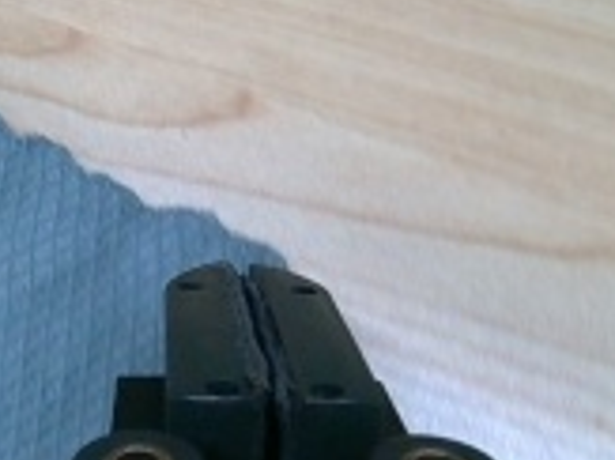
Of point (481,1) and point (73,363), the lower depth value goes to point (73,363).
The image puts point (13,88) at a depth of fourteen centimetres.
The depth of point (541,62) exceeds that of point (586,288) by two centimetres.
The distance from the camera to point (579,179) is fourteen centimetres.
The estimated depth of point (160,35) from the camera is fifteen centimetres.
